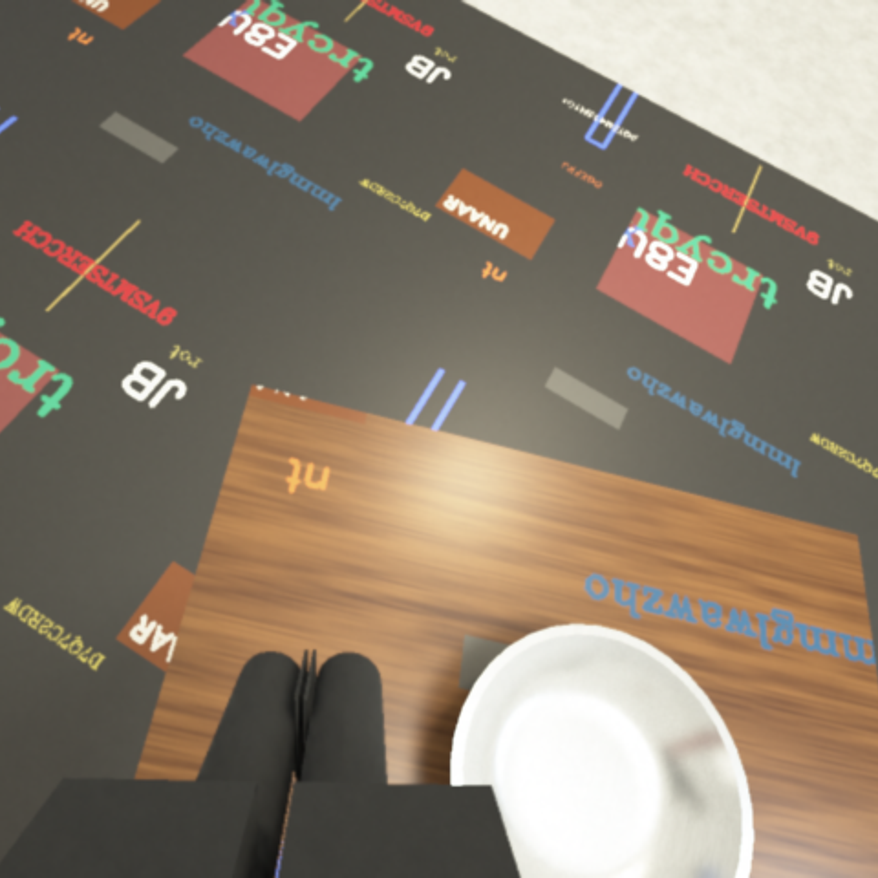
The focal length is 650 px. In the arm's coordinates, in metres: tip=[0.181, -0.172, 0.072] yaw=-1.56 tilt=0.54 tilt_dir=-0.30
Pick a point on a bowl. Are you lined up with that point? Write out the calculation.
Bowl: pixel (604, 761)
Spot straight below the gripper: (280, 707)
Gap right in the picture ≈ 0.108 m
Gap up in the picture ≈ -0.015 m
Picture right, in the arm's axes = (cos(yaw), sin(yaw)) = (cos(-1.56), sin(-1.56)) = (0.011, -1.000)
Picture up, in the arm's axes = (-sin(yaw), cos(yaw)) = (1.000, 0.011)
Move = gap right × picture right + gap up × picture up = 0.108 × (0.011, -1.000) + (-0.015) × (1.000, 0.011) = (-0.014, -0.108) m
Target = tip + move = (0.181, -0.172) + (-0.014, -0.108) = (0.167, -0.280) m
Length of the move = √((-0.014)² + (-0.108)²) = 0.109 m
Lined up (within 0.02 m)? 0.109 ≥ 0.02, so no
